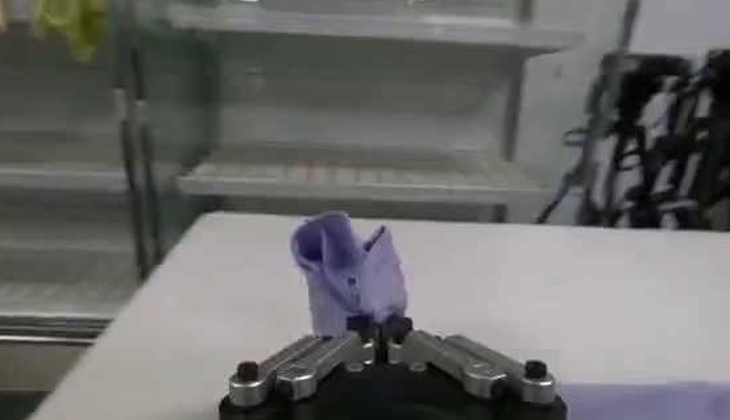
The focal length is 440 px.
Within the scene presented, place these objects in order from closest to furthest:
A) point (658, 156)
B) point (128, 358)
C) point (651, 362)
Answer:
point (128, 358)
point (651, 362)
point (658, 156)

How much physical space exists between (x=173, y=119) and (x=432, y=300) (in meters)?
0.82

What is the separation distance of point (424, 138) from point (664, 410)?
44.24 inches

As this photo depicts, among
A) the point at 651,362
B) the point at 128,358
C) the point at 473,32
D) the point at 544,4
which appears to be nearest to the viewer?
the point at 128,358

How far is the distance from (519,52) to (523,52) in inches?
0.44

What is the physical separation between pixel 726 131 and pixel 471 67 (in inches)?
27.62

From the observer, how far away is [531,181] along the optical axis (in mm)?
1164

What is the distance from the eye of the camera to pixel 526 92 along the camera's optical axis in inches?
53.14

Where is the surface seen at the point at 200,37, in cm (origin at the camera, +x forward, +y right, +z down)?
(117.4, -44.8, -47.0)

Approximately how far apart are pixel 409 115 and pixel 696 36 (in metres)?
1.10

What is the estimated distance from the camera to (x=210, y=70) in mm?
1256

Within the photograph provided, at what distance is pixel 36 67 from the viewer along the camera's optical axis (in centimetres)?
123.7

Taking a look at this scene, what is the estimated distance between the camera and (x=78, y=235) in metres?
1.38

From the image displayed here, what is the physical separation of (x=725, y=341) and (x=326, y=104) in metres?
1.11

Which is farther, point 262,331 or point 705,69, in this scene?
point 705,69

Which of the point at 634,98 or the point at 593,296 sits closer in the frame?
the point at 593,296

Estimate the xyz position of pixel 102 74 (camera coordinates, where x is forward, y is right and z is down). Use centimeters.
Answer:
(125.5, -77.5, -40.0)

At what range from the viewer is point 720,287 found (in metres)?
0.53

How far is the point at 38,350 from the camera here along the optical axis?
0.98 m

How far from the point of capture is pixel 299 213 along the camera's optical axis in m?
1.40

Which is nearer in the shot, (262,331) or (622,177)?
(262,331)

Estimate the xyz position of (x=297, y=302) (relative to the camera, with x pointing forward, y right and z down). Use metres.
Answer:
(0.437, -0.069, 0.093)

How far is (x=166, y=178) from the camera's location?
972 mm
